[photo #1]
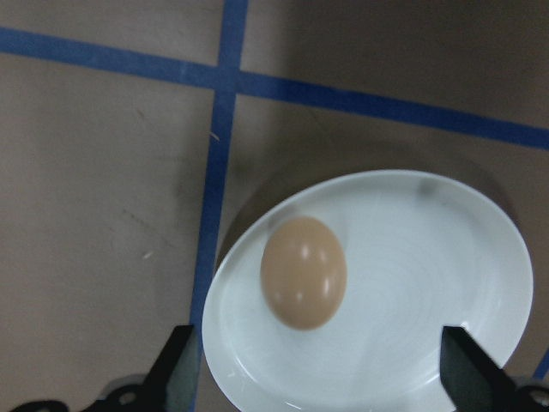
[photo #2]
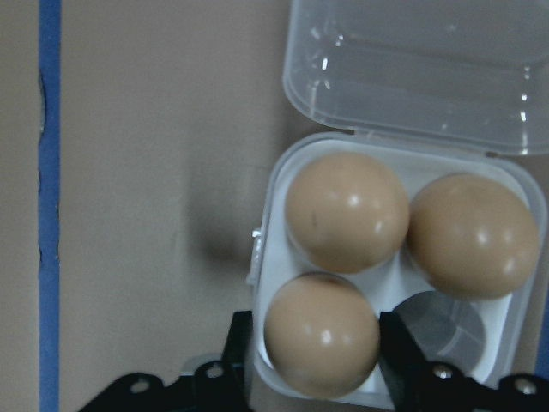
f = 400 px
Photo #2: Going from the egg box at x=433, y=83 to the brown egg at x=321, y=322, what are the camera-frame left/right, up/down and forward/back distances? Left: 5.5 cm / down: 9.2 cm / back: 4.5 cm
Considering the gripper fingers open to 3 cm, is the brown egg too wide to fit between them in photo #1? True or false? True
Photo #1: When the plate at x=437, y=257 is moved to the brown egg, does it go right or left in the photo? Left
